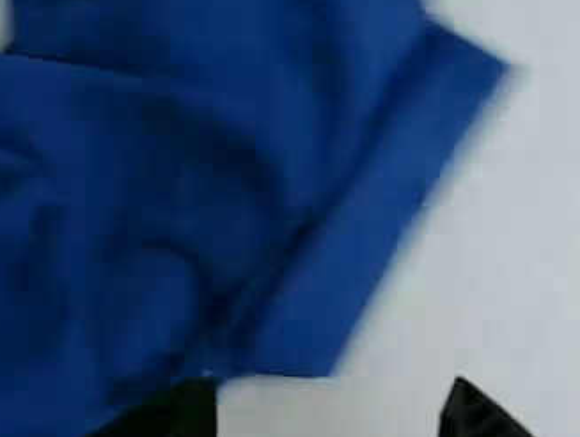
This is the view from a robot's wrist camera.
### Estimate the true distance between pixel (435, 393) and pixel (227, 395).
roughly 61 mm

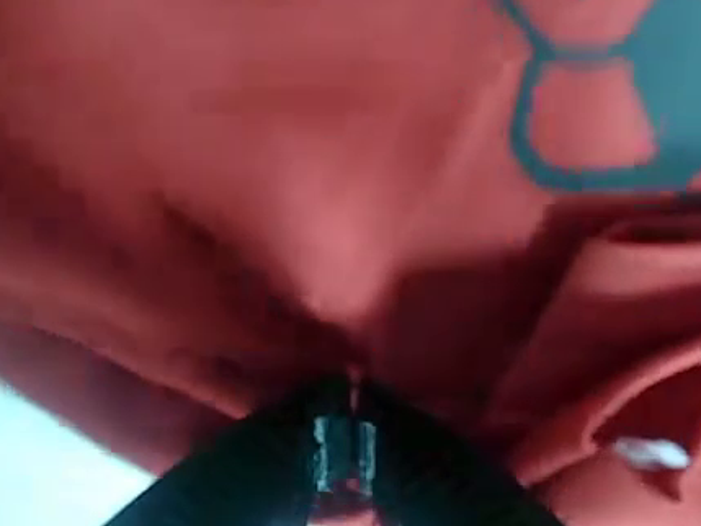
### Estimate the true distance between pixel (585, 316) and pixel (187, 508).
roughly 64 mm

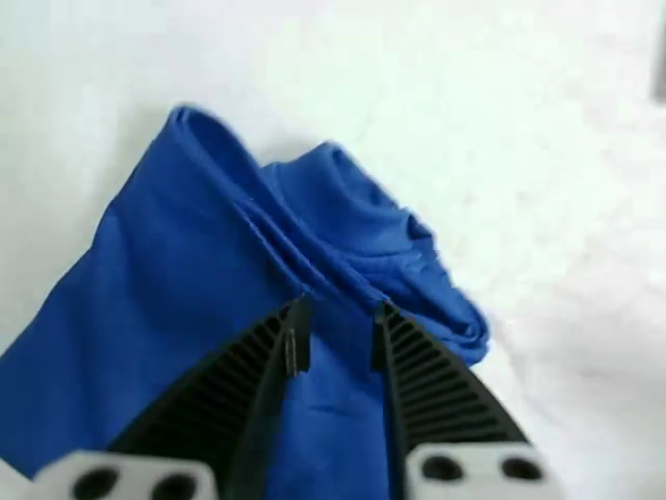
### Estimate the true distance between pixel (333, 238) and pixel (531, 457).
roughly 96 mm

